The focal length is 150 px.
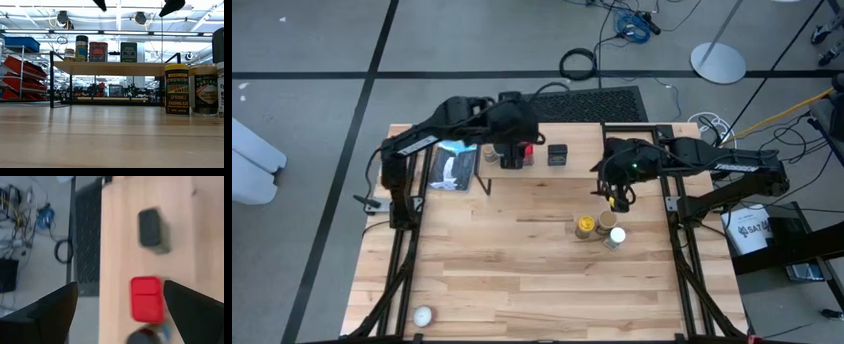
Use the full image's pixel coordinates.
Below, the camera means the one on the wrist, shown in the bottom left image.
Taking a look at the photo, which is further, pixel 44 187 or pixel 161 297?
pixel 44 187

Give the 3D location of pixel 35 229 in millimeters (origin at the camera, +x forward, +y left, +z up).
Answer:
(2000, 1027, 409)

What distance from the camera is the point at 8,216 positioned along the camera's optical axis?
2.236m

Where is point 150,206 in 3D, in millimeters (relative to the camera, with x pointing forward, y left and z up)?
(312, -78, 109)

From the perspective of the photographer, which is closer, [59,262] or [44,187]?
[59,262]

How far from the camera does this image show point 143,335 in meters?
0.169

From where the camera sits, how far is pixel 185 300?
3.25 inches

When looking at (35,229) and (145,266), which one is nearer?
(145,266)

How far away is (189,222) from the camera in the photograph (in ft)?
0.889

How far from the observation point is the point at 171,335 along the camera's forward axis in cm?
26.2

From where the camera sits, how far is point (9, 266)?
6.555 feet

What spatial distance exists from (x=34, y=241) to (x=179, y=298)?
219.3 centimetres

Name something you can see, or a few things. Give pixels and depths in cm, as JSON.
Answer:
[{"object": "red tin", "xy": [146, 298], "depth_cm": 21.3}]

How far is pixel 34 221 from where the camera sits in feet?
6.638

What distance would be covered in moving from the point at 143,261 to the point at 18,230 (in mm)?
2422

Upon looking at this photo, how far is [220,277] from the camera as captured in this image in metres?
0.358

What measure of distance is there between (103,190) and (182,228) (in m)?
0.224

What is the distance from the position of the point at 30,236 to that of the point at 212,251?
216.5 cm
